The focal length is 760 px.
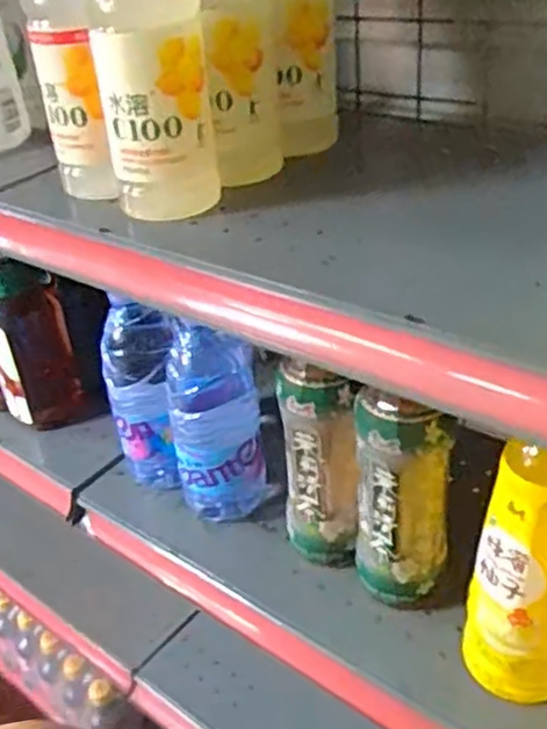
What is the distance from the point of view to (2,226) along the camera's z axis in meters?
0.508

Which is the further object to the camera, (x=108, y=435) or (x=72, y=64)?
(x=108, y=435)

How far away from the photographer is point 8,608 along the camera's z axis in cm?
116.1

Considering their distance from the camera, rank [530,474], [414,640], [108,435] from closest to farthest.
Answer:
[530,474] < [414,640] < [108,435]

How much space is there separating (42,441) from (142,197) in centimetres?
37.9

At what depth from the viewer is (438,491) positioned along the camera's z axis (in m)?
0.491

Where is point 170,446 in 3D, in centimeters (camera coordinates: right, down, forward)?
(-8.7, 6.9, 63.8)

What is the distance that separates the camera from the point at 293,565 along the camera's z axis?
59.3 cm

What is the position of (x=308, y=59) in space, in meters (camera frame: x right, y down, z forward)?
(0.023, -0.206, 0.517)

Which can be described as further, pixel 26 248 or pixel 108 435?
pixel 108 435

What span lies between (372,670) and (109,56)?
0.423 m

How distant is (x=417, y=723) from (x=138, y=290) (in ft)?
1.083

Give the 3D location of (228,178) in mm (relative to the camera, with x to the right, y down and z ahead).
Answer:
(-31, -124, 508)

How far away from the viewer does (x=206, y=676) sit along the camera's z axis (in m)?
0.828

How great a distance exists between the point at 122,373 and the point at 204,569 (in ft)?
0.566

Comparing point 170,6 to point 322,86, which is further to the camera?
point 322,86

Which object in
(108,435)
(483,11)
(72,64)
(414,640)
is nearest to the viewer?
(72,64)

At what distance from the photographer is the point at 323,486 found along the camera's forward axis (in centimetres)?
53.3

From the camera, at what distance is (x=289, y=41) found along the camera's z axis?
0.500m

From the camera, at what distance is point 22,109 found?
62.3 cm

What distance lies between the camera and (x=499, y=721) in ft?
1.576

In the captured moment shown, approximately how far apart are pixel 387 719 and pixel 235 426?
0.805 ft

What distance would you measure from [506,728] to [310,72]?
1.465 ft
